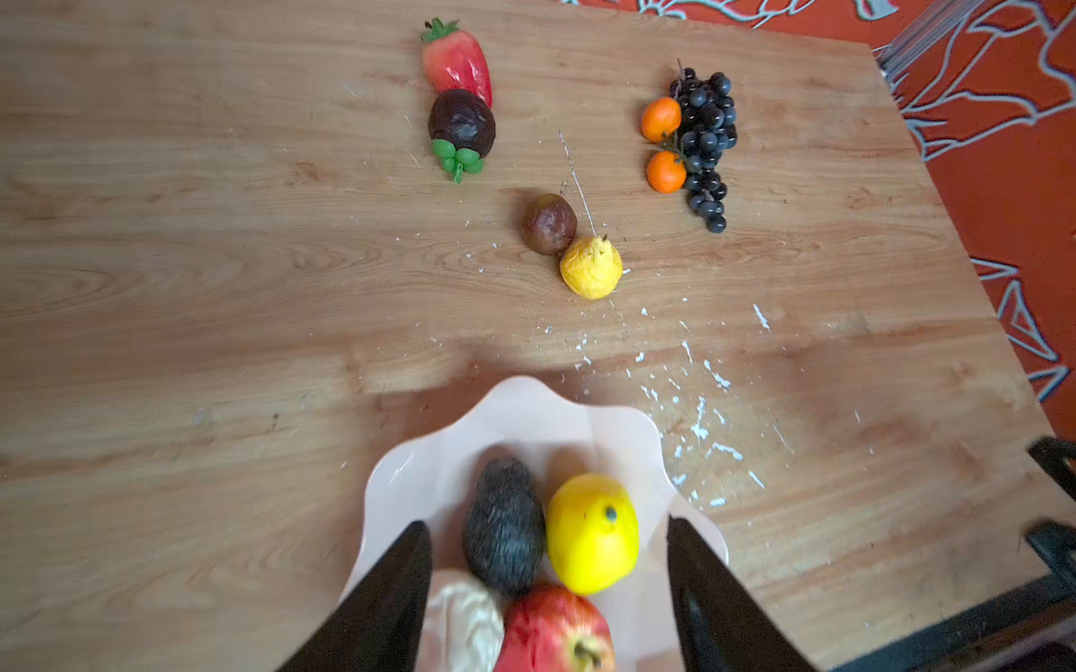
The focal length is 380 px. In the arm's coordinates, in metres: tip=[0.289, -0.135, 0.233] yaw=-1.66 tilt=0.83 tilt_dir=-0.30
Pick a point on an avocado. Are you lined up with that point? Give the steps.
Avocado: at (506, 519)
Where the gripper would land, going straight down: (485, 494)
Gap right in the picture ~ 0.013 m
Gap up in the picture ~ -0.013 m
Picture right, in the arm's axes = (cos(yaw), sin(yaw)) = (cos(-1.66), sin(-1.66)) = (-0.089, -0.996)
Picture up, in the arm's axes = (-sin(yaw), cos(yaw)) = (0.996, -0.089)
Move = gap right * picture right + gap up * picture up = 0.013 * (-0.089, -0.996) + (-0.013) * (0.996, -0.089) = (-0.014, -0.012) m
Goal = tip + move = (0.289, -0.135) + (-0.014, -0.012) = (0.275, -0.147) m
Length of the move = sqrt((-0.014)**2 + (-0.012)**2) = 0.018 m
Lined up (within 0.02 m)? 0.018 < 0.02, so yes
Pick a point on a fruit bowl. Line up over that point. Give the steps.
Fruit bowl: at (565, 437)
Where the gripper would land, going straight down: (485, 494)
Gap right in the picture ~ 0.062 m
Gap up in the picture ~ 0.036 m
Picture right, in the arm's axes = (cos(yaw), sin(yaw)) = (cos(-1.66), sin(-1.66)) = (-0.089, -0.996)
Picture up, in the arm's axes = (-sin(yaw), cos(yaw)) = (0.996, -0.089)
Move = gap right * picture right + gap up * picture up = 0.062 * (-0.089, -0.996) + 0.036 * (0.996, -0.089) = (0.030, -0.065) m
Goal = tip + move = (0.289, -0.135) + (0.030, -0.065) = (0.319, -0.200) m
Length of the move = sqrt(0.030**2 + (-0.065)**2) = 0.072 m
Lined up already (within 0.02 m)? 0.072 >= 0.02, so no
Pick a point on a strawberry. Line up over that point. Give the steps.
Strawberry: at (454, 59)
Where the gripper would land, going straight down: (485, 494)
Gap right in the picture ~ -0.048 m
Gap up in the picture ~ 0.358 m
Picture right, in the arm's axes = (cos(yaw), sin(yaw)) = (cos(-1.66), sin(-1.66)) = (-0.089, -0.996)
Picture up, in the arm's axes = (-sin(yaw), cos(yaw)) = (0.996, -0.089)
Move = gap right * picture right + gap up * picture up = -0.048 * (-0.089, -0.996) + 0.358 * (0.996, -0.089) = (0.361, 0.016) m
Goal = tip + move = (0.289, -0.135) + (0.361, 0.016) = (0.650, -0.119) m
Length of the move = sqrt(0.361**2 + 0.016**2) = 0.361 m
Lined up already (within 0.02 m)? 0.361 >= 0.02, so no
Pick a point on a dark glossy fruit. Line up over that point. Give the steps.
Dark glossy fruit: at (547, 227)
Where the gripper would land, going straight down: (485, 494)
Gap right in the picture ~ 0.045 m
Gap up in the picture ~ 0.203 m
Picture right, in the arm's axes = (cos(yaw), sin(yaw)) = (cos(-1.66), sin(-1.66)) = (-0.089, -0.996)
Picture up, in the arm's axes = (-sin(yaw), cos(yaw)) = (0.996, -0.089)
Move = gap right * picture right + gap up * picture up = 0.045 * (-0.089, -0.996) + 0.203 * (0.996, -0.089) = (0.198, -0.063) m
Goal = tip + move = (0.289, -0.135) + (0.198, -0.063) = (0.487, -0.198) m
Length of the move = sqrt(0.198**2 + (-0.063)**2) = 0.208 m
Lined up already (within 0.02 m)? 0.208 >= 0.02, so no
